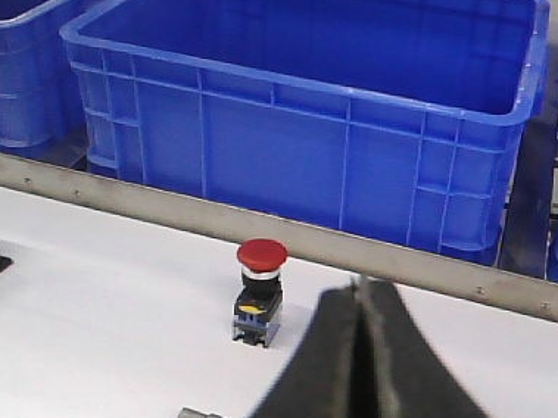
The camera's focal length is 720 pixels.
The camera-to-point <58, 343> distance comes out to 570 millimetres.
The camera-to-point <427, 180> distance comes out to 608 millimetres.
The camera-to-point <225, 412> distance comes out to 514 millimetres.
